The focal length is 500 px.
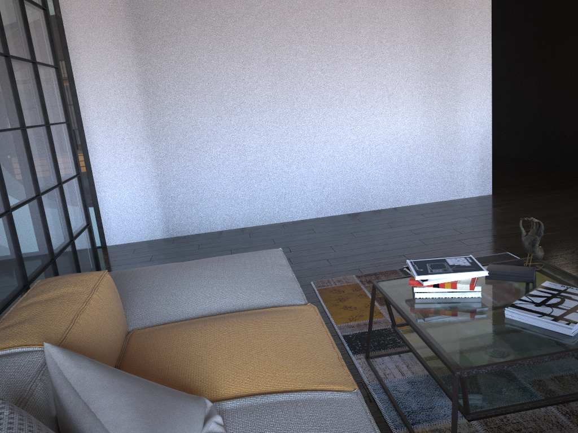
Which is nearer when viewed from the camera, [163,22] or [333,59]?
[163,22]

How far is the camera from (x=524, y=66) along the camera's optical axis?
22.5ft

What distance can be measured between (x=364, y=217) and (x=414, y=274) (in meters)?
2.96

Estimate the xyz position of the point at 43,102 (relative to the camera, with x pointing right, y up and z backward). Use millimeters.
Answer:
(-1506, 722, -3074)

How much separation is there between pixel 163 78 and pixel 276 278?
2849 mm

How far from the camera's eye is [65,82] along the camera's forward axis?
4439 mm

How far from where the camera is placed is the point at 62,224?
3149mm

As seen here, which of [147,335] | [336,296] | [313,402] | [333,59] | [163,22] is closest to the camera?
[313,402]

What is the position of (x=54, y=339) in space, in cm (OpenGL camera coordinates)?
(-65, -33, -139)

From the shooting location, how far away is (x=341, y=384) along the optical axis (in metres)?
1.49

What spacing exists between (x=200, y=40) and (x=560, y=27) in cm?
444

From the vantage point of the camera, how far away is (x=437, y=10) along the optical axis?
4762 mm

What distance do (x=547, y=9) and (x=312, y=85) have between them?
3635 mm

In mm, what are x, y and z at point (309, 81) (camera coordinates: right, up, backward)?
(195, 1309, -4732)

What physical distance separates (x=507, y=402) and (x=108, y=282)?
4.78 ft

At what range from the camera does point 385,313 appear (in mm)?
2736

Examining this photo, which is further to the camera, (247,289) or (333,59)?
(333,59)

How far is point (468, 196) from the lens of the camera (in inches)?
206

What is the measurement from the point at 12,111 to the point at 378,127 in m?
3.31

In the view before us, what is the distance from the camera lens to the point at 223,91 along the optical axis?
4.64m

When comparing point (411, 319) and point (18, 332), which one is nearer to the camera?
point (18, 332)

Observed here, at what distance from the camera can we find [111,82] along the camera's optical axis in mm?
4475

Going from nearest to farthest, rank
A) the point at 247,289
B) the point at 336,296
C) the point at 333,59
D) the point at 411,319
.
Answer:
the point at 411,319
the point at 247,289
the point at 336,296
the point at 333,59
